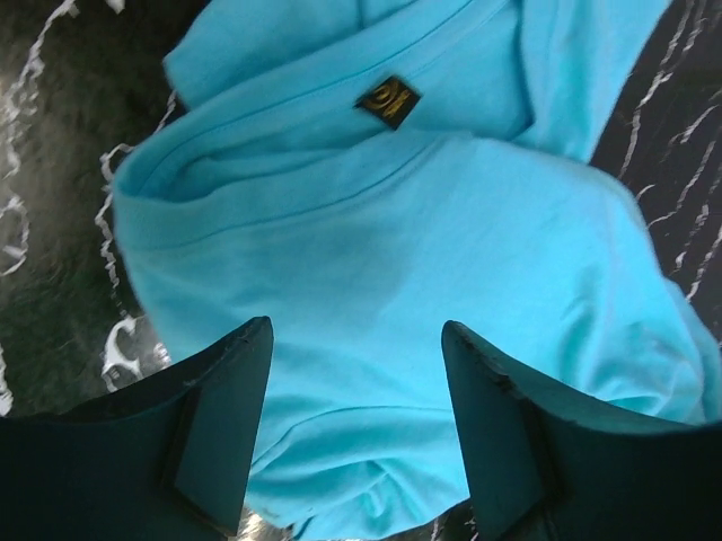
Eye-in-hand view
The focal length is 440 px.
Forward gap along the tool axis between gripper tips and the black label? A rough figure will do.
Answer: 67 mm
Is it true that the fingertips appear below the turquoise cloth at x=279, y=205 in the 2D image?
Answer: yes
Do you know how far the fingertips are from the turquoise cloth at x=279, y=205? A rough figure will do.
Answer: 51 mm
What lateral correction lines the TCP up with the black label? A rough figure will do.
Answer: right by 12 mm
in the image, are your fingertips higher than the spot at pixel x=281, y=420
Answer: yes
